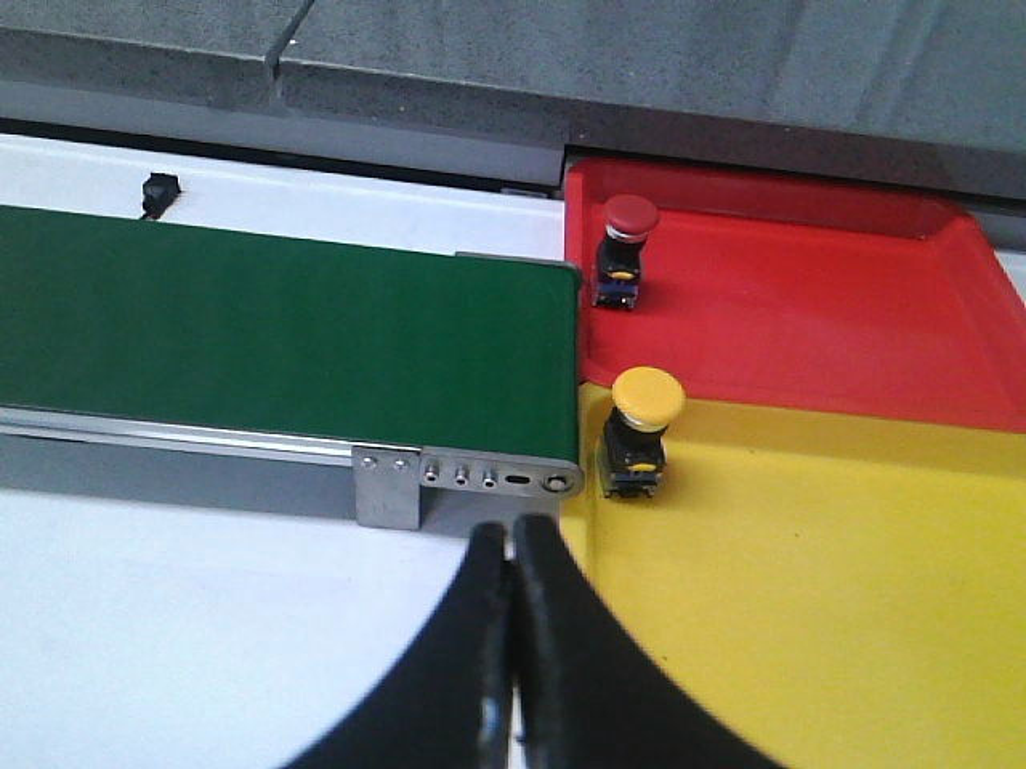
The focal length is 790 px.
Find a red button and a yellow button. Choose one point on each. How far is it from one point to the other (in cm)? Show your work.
Red button: pixel (632, 215), depth ≈ 51.3 cm
Yellow button: pixel (646, 393), depth ≈ 40.6 cm
Offset across the image ≈ 11.2 cm
Depth offset = 51.3 - 40.6 = 10.7 cm
Total distance = sqrt(offset across the image^2 + depth offset^2) = sqrt(11.2^2 + 10.7^2) = 15.5 cm
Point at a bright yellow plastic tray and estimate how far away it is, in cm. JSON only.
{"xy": [821, 569], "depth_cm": 42.7}
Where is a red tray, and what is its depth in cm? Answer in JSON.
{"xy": [795, 292], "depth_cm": 59.0}
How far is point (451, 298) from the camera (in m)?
0.455
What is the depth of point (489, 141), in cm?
62.2
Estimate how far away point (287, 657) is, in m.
0.374
